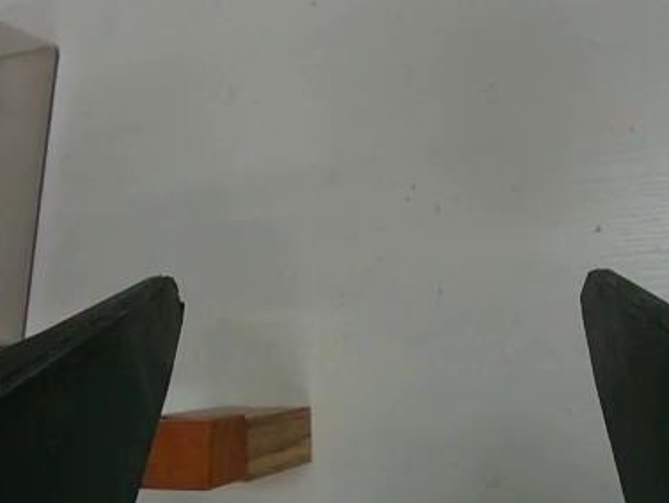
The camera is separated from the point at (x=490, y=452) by 0.347 m.
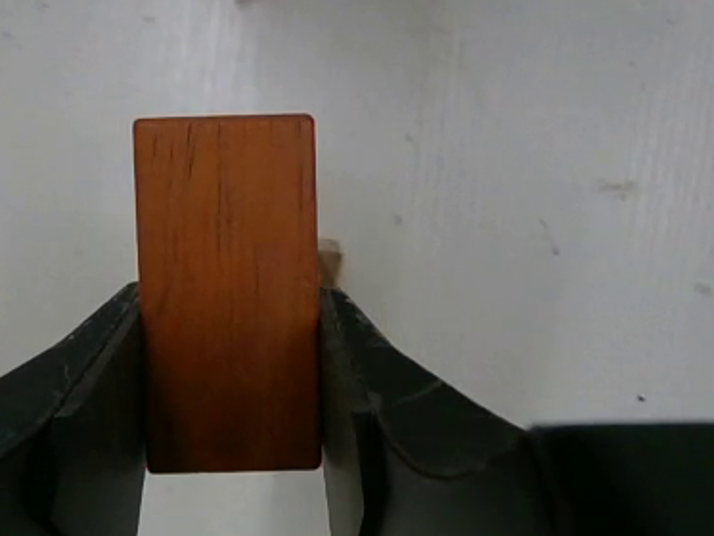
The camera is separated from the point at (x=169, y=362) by 0.124 m.
